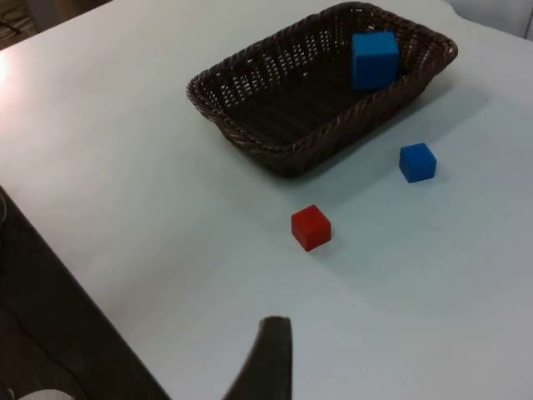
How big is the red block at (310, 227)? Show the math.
Physical size ≈ 3.8 cm
Edge pixels: (302, 210), (319, 244)
Size in the image = √((319 − 302)² + (244 − 210)²) = 38 px
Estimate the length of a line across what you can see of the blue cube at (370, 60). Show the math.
Physical size ≈ 5.5 cm
Edge pixels: (352, 60), (398, 60)
Size in the image = 398 − 352 = 46 px
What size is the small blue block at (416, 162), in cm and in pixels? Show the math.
Physical size ≈ 4.0 cm
Edge pixels: (399, 166), (435, 158)
Size in the image = √((435 − 399)² + (166 − 158)²) = 37 px
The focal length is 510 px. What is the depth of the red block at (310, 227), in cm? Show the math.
Depth = focal length × physical size / size in the image = 510 × 3.8 / 38 = 51.0 cm
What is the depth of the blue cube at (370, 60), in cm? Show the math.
Depth = focal length × physical size / size in the image = 510 × 5.5 / 46 = 61.0 cm
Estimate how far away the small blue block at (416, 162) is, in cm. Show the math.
Depth = focal length × physical size / size in the image = 510 × 4.0 / 37 = 55.1 cm
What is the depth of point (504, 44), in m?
0.72
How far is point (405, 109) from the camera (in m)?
0.64
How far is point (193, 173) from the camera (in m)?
0.60
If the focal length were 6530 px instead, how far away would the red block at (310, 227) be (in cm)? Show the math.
Depth = focal length × physical size / size in the image = 6530 × 3.8 / 38 = 653.0 cm
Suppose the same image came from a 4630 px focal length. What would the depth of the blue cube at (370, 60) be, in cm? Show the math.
Depth = focal length × physical size / size in the image = 4630 × 5.5 / 46 = 553.6 cm
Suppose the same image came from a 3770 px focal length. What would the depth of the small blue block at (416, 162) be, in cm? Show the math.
Depth = focal length × physical size / size in the image = 3770 × 4.0 / 37 = 407.6 cm
